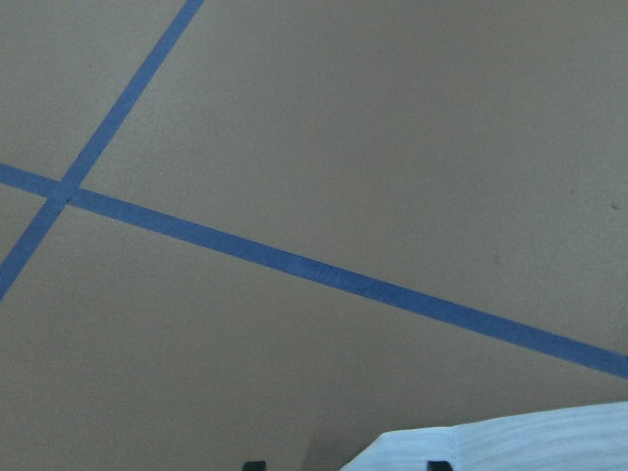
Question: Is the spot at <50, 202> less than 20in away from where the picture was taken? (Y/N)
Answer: Y

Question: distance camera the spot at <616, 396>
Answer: Maybe 7in.

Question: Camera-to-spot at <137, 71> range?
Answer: 10in or so.

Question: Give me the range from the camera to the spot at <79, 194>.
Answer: Estimated at 9in.

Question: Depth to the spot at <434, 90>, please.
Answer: The camera is 10in from the spot at <434, 90>.

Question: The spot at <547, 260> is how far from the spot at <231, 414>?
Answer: Around 6in, point to point.

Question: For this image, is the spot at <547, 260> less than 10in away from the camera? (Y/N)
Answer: Y

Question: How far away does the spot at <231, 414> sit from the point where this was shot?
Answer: Looks like 7in.

